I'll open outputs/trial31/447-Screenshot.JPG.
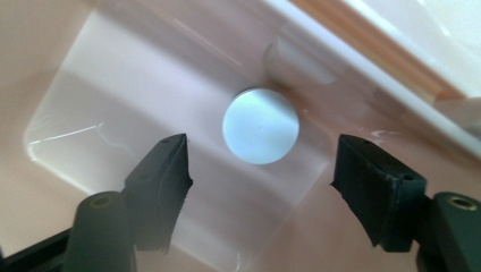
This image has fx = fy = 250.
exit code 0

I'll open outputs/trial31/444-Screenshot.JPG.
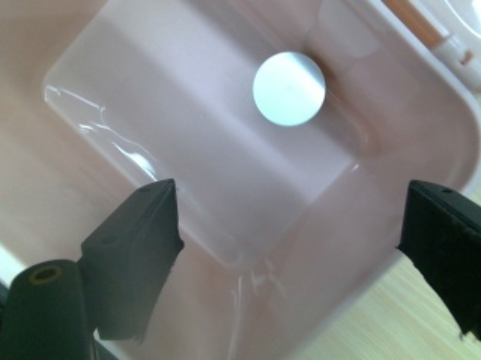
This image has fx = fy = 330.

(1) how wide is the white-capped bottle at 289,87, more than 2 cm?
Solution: yes
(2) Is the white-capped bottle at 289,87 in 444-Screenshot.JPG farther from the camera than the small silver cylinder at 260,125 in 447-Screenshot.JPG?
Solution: yes
